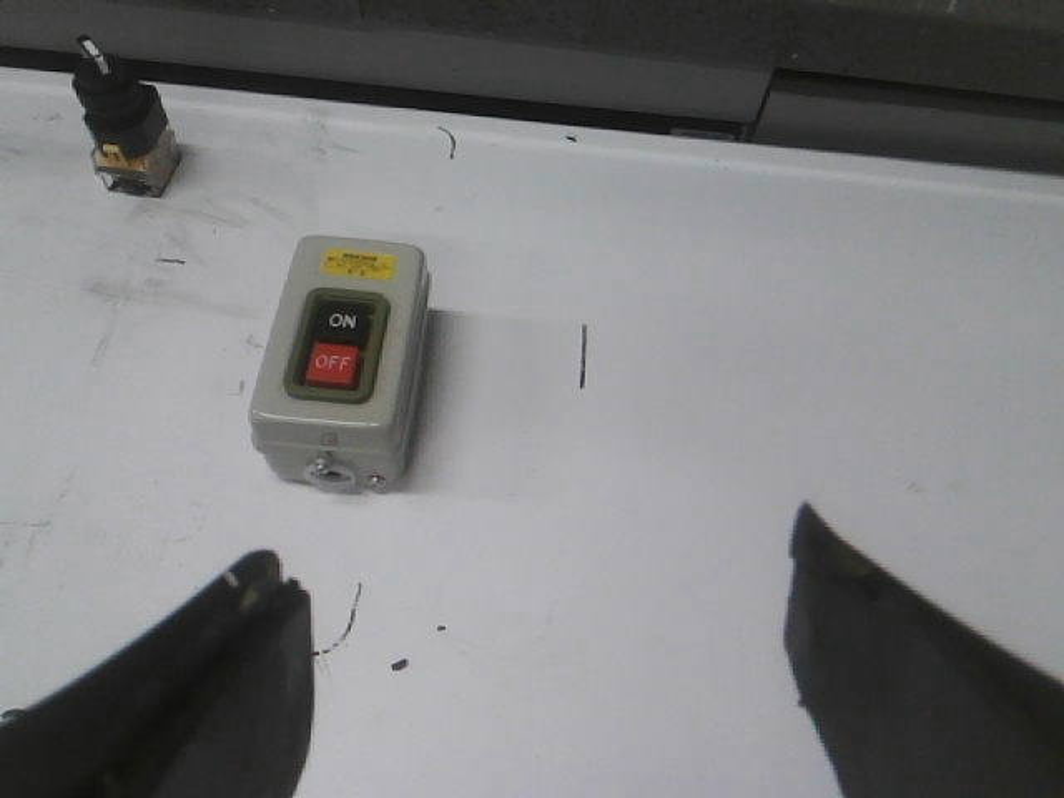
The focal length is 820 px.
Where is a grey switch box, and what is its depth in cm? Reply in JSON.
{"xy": [334, 399], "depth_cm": 30.7}
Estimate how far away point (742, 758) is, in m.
0.296
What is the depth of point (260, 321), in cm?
39.0
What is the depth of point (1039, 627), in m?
0.331
